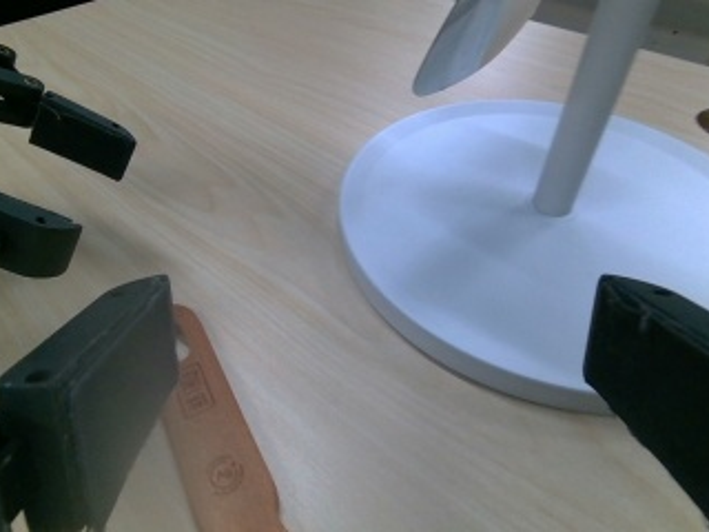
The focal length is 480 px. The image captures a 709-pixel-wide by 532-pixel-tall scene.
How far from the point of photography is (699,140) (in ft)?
0.980

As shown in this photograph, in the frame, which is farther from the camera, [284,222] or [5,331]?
[284,222]

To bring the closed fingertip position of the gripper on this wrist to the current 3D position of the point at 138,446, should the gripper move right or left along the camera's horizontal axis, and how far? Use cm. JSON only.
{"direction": "left", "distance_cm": 4.1}

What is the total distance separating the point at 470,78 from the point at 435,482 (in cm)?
29.3

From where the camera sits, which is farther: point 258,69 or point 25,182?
point 258,69

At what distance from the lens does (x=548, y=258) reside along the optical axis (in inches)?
8.31

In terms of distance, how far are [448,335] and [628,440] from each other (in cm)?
6.8

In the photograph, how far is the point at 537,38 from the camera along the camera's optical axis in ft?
1.331

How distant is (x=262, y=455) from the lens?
16.0 cm

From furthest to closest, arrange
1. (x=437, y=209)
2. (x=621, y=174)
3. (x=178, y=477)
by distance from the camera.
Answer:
(x=621, y=174)
(x=437, y=209)
(x=178, y=477)

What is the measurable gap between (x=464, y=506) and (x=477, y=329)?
0.062 m

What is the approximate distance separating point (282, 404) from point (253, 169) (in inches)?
5.87

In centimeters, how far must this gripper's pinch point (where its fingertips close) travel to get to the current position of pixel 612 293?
4.8

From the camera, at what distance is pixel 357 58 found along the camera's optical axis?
37.9 centimetres

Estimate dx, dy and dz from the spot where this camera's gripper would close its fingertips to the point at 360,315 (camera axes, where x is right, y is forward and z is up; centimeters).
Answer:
(-0.3, 8.8, -1.4)

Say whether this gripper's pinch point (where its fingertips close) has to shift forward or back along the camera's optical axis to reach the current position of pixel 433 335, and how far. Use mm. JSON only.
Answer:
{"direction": "forward", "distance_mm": 69}

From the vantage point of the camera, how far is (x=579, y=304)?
0.193 metres

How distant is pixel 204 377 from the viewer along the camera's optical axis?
0.170 meters

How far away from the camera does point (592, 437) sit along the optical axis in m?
0.166

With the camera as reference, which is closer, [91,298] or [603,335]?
[603,335]

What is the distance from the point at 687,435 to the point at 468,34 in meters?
0.170

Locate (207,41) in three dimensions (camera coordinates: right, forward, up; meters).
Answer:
(-0.127, 0.407, 0.193)

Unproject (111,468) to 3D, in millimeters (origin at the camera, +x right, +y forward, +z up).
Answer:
(-36, 70, -30)

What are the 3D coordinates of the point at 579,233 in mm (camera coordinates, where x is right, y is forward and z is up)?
(102, 222, 15)

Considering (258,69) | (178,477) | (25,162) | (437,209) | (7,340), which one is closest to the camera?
(178,477)

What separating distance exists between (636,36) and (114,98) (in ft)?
1.038

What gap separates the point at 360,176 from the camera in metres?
0.251
